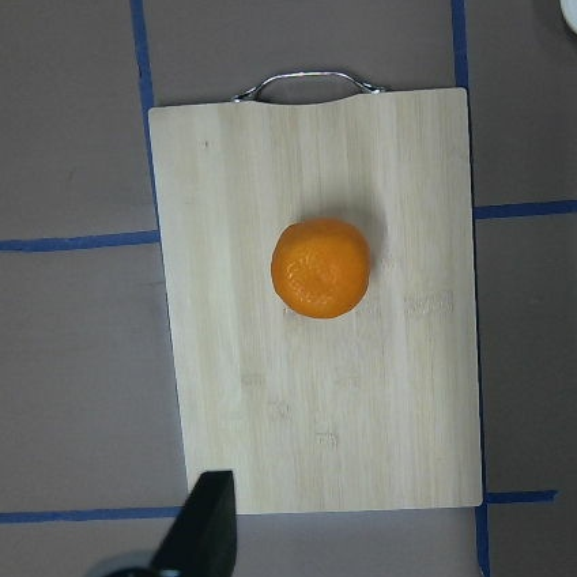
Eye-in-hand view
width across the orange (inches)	2.7
